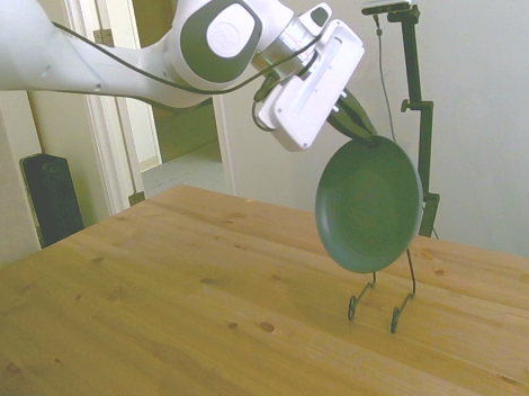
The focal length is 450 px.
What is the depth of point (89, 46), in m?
0.526
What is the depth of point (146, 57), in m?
0.563
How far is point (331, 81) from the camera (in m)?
0.596
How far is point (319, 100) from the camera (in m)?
0.581
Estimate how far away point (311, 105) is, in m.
0.573
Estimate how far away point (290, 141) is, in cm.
55.9
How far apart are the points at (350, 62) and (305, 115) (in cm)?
11.4
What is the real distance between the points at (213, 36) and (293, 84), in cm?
13.7
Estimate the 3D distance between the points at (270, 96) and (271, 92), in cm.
0.5
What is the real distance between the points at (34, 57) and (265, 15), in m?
0.260
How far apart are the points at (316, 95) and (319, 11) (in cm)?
10.9
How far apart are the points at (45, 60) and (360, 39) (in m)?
0.414
